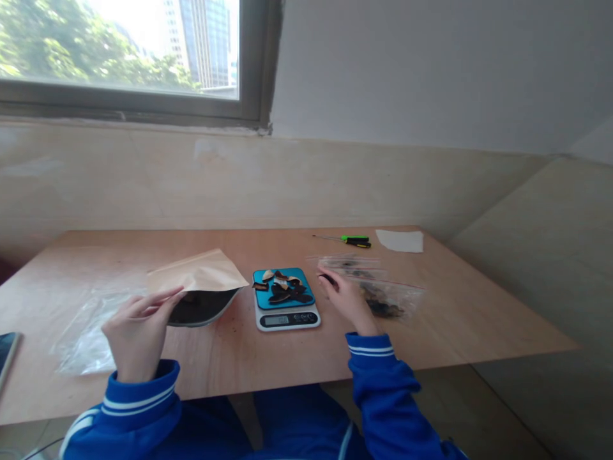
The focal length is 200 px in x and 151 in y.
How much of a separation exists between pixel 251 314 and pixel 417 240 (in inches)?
25.35

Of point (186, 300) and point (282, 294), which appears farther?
point (282, 294)

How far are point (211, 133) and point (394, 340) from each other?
2.319 feet

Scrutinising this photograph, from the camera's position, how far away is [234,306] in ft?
1.403

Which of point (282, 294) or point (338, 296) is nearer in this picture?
point (338, 296)

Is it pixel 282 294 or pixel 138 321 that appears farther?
pixel 282 294

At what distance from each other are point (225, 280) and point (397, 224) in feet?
2.389

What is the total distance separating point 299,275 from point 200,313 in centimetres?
24.6

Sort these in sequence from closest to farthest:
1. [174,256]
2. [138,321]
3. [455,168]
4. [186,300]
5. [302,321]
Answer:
[138,321] < [186,300] < [302,321] < [174,256] < [455,168]

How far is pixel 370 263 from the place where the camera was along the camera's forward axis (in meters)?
0.580

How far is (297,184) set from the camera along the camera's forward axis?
0.603m

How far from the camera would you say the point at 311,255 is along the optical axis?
63.0cm

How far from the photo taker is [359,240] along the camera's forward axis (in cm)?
71.8

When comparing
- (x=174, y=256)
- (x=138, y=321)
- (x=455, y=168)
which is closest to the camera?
(x=138, y=321)

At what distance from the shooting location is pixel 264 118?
0.447 meters

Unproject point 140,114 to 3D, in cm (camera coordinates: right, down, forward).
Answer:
(-34.2, -31.9, 36.9)

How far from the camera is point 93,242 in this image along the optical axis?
0.496 meters

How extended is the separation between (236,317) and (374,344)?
0.261m

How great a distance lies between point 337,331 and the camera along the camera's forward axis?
17.23 inches

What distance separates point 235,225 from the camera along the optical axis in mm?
655

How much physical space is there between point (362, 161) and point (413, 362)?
0.611m

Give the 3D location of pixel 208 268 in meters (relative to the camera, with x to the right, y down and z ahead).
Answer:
(-0.185, 0.098, 0.359)

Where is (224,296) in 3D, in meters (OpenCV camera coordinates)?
(-0.189, 0.204, 0.438)
